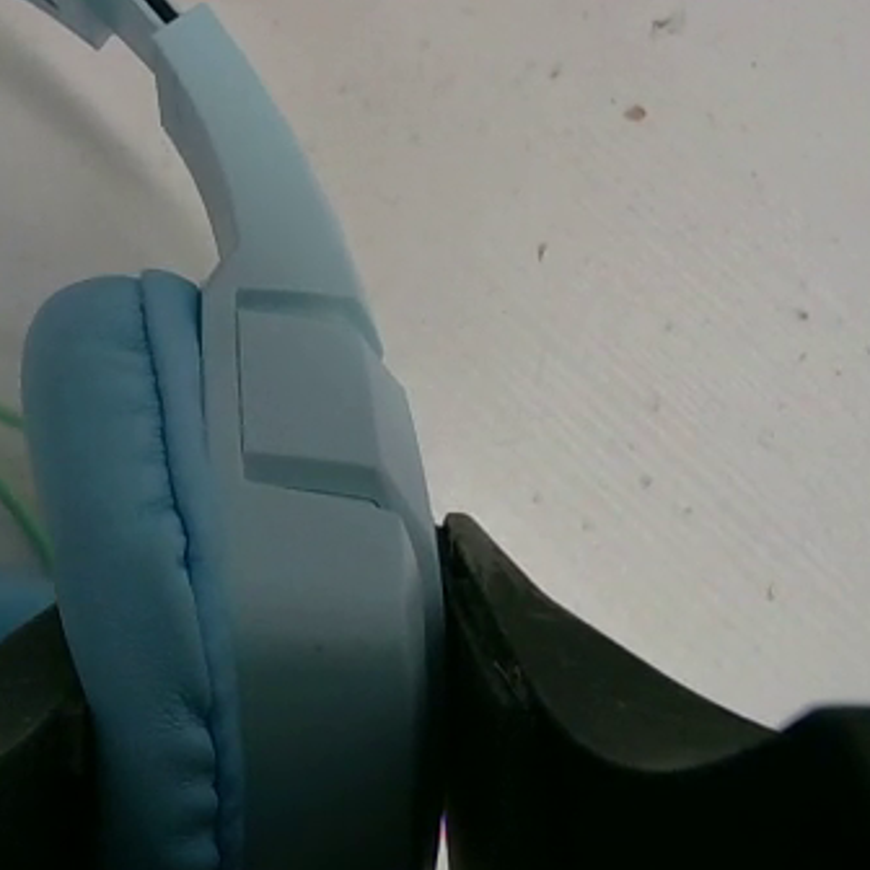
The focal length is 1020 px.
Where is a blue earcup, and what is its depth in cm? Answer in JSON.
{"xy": [115, 407], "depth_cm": 10.1}
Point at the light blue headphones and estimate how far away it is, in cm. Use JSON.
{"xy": [226, 446], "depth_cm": 10.1}
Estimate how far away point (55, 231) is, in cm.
25.9
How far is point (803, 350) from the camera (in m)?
0.269
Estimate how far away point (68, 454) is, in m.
0.099
